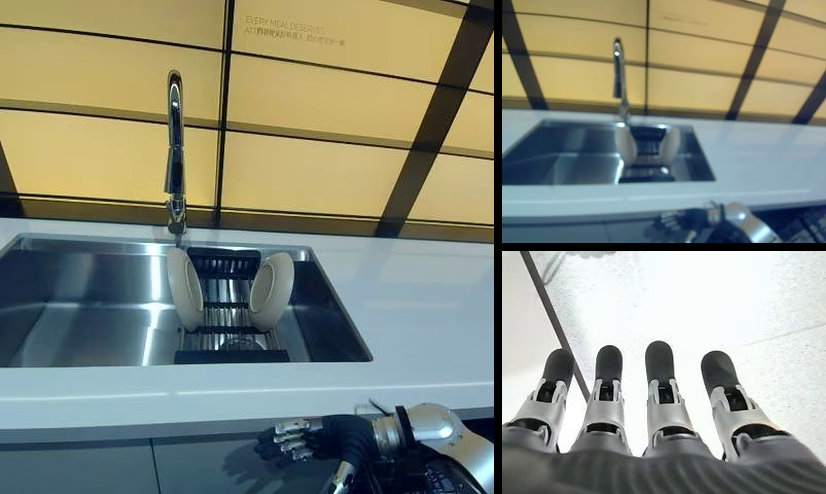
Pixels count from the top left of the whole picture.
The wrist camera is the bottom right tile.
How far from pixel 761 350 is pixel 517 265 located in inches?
15.03

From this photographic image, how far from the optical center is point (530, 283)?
35.5 centimetres

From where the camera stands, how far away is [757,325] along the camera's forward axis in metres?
0.485

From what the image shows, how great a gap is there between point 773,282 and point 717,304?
0.077 m

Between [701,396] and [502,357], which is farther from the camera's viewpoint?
[701,396]

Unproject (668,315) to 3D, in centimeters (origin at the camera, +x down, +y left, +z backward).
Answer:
(-8.9, -0.4, -47.3)

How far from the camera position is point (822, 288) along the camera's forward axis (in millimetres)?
466

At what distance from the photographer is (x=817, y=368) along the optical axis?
0.512 metres

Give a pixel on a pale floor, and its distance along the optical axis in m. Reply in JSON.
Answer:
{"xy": [777, 285], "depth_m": 0.463}

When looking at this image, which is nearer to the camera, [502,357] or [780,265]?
[502,357]

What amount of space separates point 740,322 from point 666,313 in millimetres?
114

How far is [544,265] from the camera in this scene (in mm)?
420

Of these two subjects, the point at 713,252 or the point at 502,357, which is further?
the point at 713,252

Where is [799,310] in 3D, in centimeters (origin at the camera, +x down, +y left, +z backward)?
(-8.6, -19.2, -47.7)

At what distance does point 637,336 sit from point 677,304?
7.9cm

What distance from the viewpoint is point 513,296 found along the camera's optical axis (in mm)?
322

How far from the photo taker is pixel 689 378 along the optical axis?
1.712 ft

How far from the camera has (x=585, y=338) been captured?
0.472 meters
